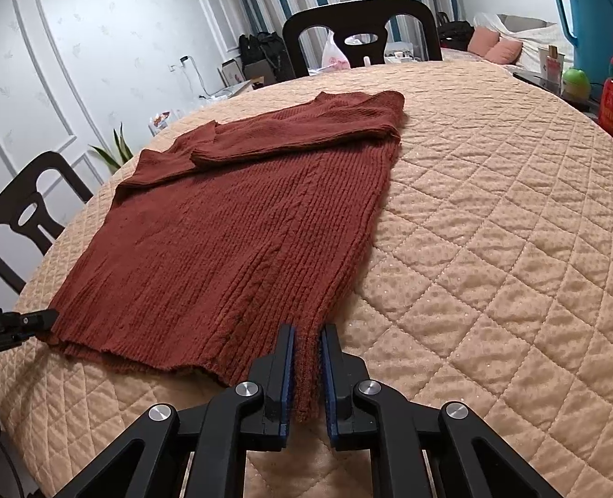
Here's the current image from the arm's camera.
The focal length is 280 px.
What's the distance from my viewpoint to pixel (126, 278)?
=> 7.4 in.
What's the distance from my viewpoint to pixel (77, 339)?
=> 6.1 in.
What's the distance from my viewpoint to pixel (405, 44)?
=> 113.0 in.
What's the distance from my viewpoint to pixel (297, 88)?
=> 19.1 in.
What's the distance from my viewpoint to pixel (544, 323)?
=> 3.6 in.
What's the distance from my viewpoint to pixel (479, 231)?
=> 5.5 in.
